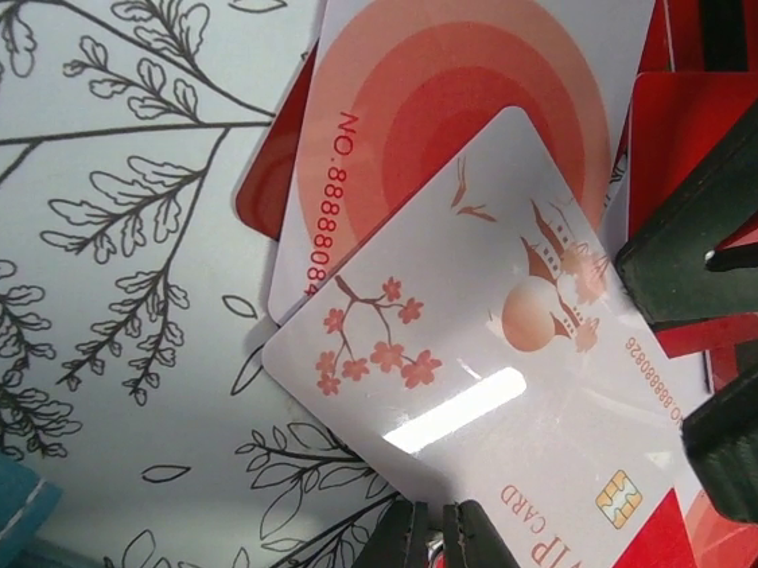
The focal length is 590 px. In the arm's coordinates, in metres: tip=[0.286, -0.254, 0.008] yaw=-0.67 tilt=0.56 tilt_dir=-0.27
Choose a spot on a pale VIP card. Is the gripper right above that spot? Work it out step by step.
Pale VIP card: pixel (469, 356)
Going straight down, the gripper lands at: (429, 524)
Error right in the image ≈ 0.008 m
Error up in the image ≈ 0.028 m
Image right, in the arm's axes = (cos(yaw), sin(yaw)) = (cos(-0.67), sin(-0.67)) = (0.784, -0.621)
Image up, in the arm's axes = (-sin(yaw), cos(yaw)) = (0.621, 0.784)
Move = error right * image right + error up * image up = 0.008 * (0.784, -0.621) + 0.028 * (0.621, 0.784) = (0.024, 0.017) m
Goal = tip + move = (0.286, -0.254) + (0.024, 0.017) = (0.310, -0.237) m
Distance to move = sqrt(0.024^2 + 0.017^2) = 0.029 m
Lined up (within 0.02 m)? 0.029 >= 0.02, so no
